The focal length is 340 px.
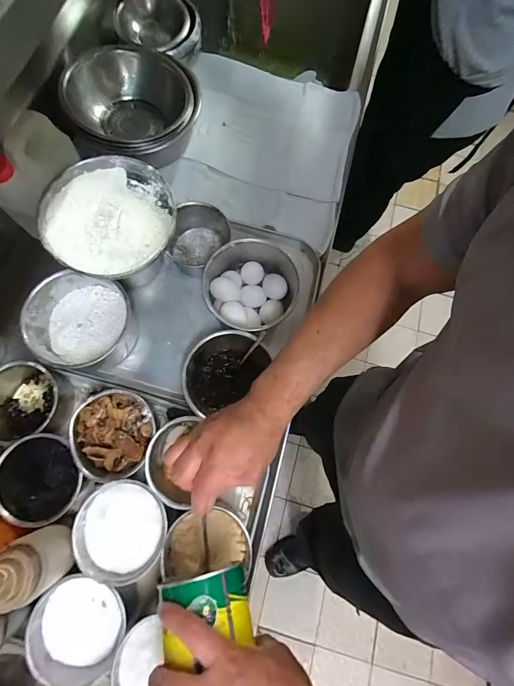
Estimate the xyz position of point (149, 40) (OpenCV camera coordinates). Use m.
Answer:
(-0.232, -0.652, 0.655)

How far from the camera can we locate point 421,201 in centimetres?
158.1

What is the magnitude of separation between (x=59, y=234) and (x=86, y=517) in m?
0.413

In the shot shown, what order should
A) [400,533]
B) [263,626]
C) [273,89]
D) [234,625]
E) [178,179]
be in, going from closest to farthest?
1. [400,533]
2. [234,625]
3. [178,179]
4. [273,89]
5. [263,626]

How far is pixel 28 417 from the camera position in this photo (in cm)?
56.0

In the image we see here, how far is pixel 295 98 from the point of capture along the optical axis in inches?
28.48

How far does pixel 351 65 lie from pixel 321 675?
228.6 cm

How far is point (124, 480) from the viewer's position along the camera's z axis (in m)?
0.480

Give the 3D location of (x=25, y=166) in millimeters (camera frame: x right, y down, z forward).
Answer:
(-351, -270, 475)

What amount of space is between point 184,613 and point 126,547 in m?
0.155

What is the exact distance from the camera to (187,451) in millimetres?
367

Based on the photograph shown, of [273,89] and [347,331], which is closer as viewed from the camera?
[347,331]

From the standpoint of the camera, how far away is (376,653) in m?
1.299

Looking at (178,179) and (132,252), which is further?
(178,179)

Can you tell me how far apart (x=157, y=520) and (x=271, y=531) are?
0.996 m

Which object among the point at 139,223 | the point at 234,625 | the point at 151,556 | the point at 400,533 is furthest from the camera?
the point at 139,223

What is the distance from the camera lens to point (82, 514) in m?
0.473

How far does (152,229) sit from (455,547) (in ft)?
1.735

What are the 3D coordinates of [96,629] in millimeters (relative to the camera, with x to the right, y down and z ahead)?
(-214, 372, 481)

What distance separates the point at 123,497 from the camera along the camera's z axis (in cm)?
48.6

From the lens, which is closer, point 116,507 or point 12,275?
point 116,507

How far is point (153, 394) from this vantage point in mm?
579

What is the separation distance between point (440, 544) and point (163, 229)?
0.516m
